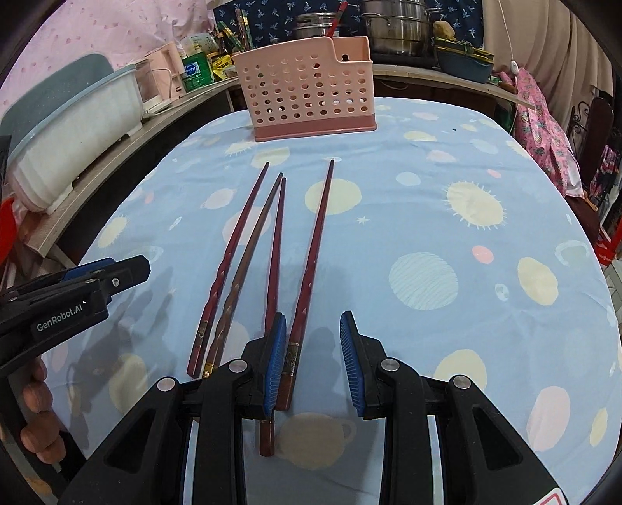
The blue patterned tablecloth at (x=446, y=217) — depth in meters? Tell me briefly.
Close to 0.180 m.
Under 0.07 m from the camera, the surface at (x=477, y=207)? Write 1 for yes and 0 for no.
0
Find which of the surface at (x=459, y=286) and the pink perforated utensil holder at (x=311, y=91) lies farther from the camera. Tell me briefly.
The pink perforated utensil holder at (x=311, y=91) is the farther one.
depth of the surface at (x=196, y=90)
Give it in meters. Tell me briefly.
Looks like 0.648 m.
